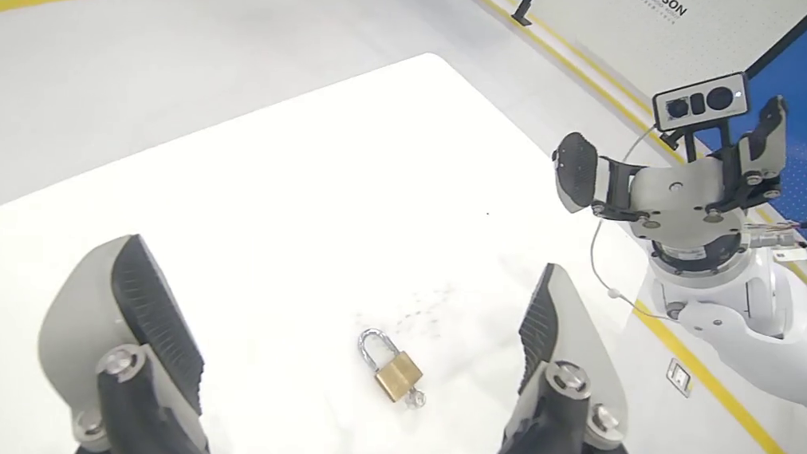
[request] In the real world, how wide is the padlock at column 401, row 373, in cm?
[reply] 4.3
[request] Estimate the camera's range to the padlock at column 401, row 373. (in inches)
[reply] 15.7
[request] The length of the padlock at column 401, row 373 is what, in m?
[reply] 0.098
